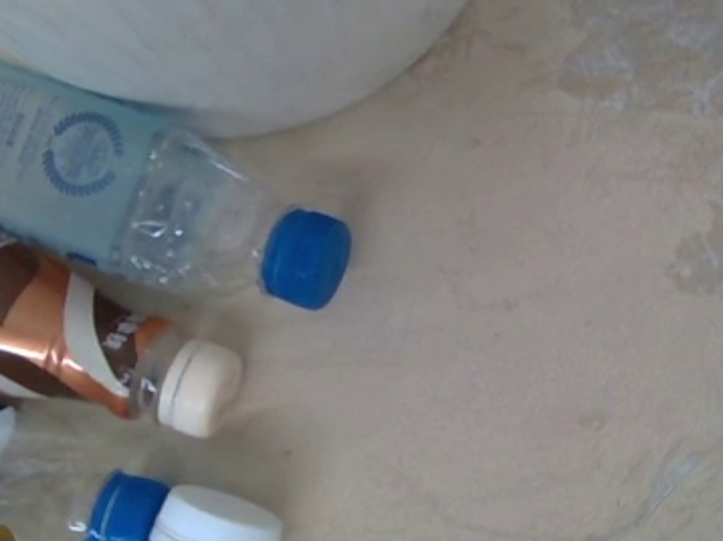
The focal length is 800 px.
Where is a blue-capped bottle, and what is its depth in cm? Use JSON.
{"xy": [91, 178], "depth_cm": 25.8}
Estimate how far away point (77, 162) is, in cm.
25.9
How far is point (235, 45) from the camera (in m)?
0.23
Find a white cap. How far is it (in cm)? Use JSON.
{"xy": [209, 531], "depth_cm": 24.5}
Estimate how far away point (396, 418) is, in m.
0.28
